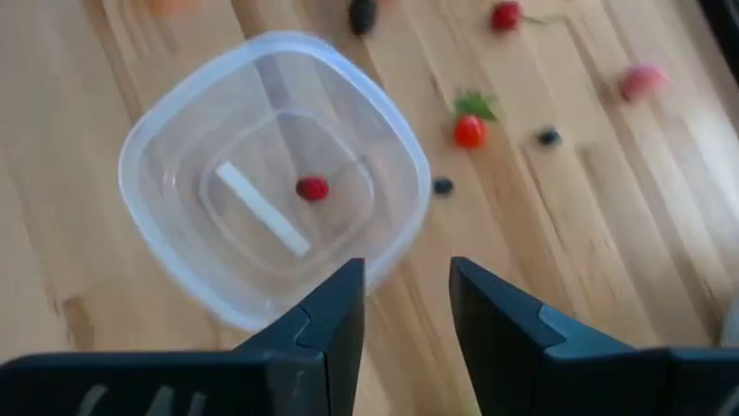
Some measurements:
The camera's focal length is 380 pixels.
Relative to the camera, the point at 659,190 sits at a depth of 323 mm.
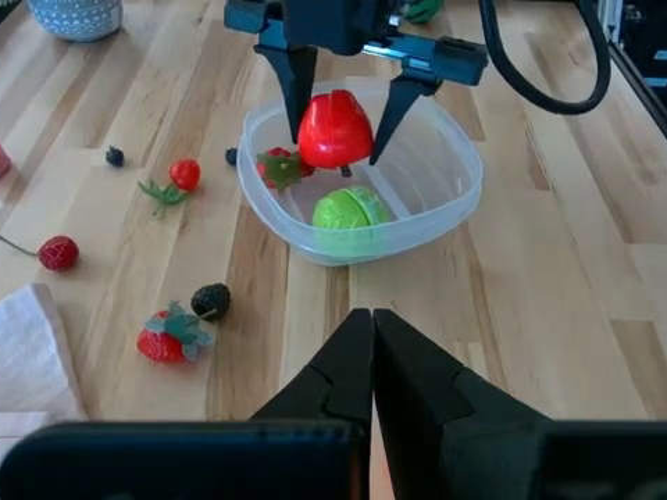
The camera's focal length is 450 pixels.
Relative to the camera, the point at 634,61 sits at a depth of 691 mm.
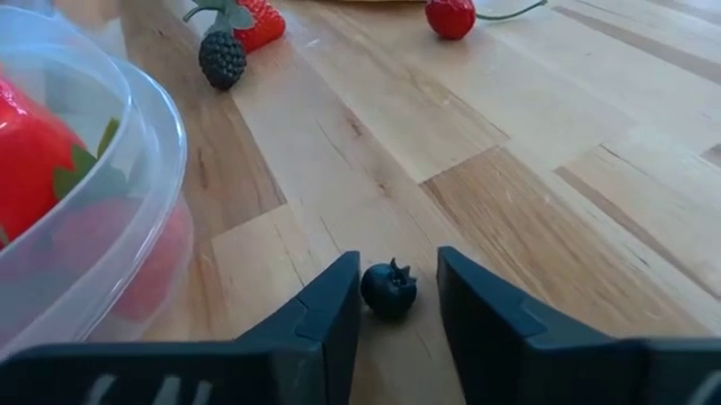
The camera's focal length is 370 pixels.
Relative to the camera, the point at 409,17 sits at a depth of 226 mm.
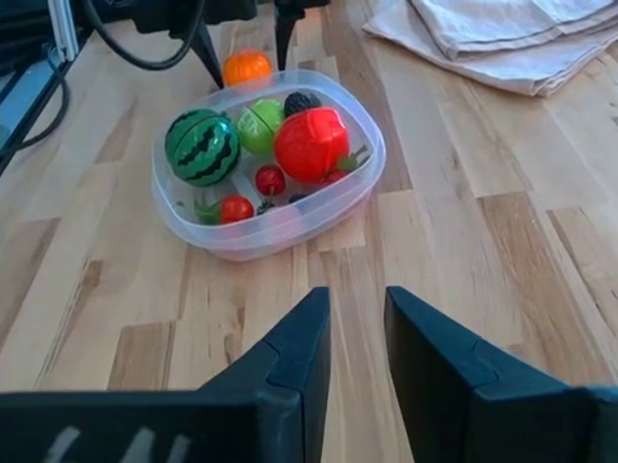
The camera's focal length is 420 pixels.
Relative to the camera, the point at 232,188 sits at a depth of 340 mm.
